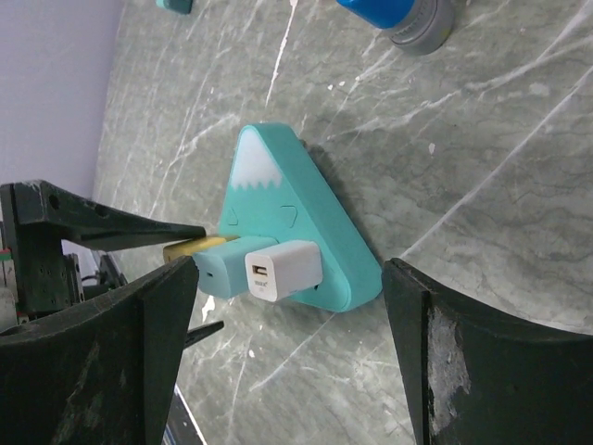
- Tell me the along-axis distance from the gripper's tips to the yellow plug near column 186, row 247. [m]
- The yellow plug near column 186, row 247: 0.060 metres.
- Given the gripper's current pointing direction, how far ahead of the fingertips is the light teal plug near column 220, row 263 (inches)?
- 1.3 inches or so.
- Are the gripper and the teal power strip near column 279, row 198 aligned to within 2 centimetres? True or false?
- false
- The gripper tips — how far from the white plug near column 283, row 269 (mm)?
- About 42 millimetres from the white plug near column 283, row 269.
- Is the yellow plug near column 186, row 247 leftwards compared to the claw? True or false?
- true
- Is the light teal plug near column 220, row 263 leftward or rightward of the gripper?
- Left.
